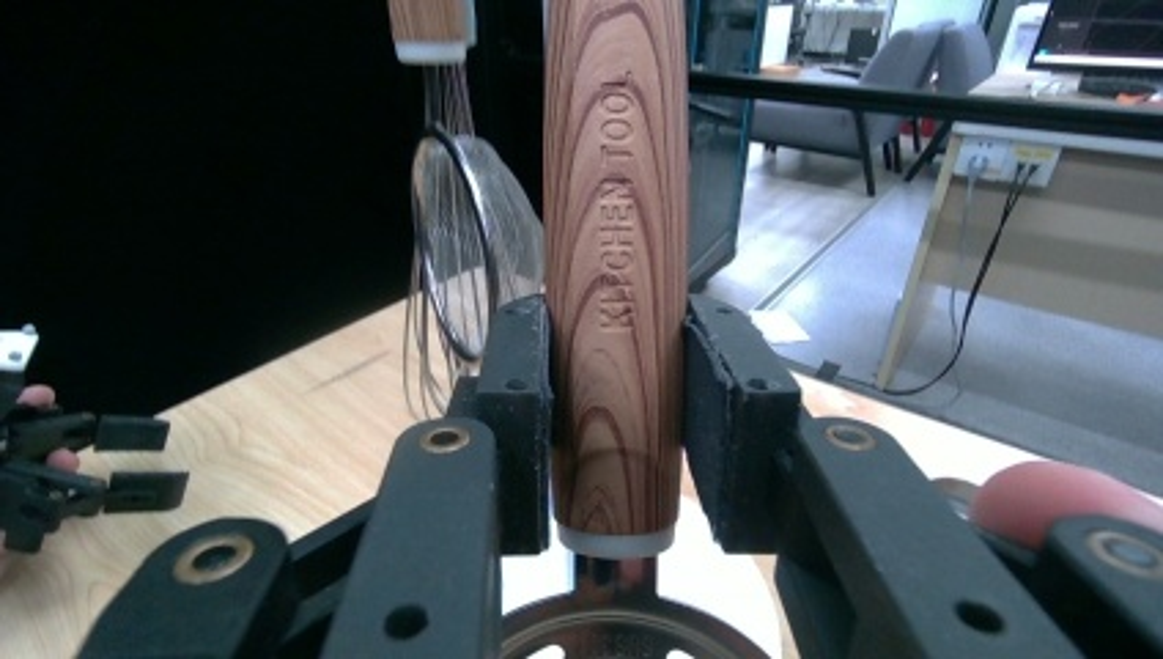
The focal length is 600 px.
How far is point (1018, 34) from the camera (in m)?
3.216
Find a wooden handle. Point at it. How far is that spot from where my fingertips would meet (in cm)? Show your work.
Where the fingertips would meet: at (626, 363), depth ≈ 11.2 cm
Wooden handle: at (615, 61), depth ≈ 9.0 cm
Ahead = object depth − fingertip depth = 9.0 − 11.2 = -2.2 cm
Right of the fingertips ≈ -0.3 cm
Down from the fingertips ≈ -4.7 cm
Straight-line distance = √(ahead² + right² + down²) = √((-2.2)² + (-0.3)² + (-4.7)²) = 5.2 cm
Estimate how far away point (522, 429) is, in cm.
7.5
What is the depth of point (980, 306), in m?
2.025
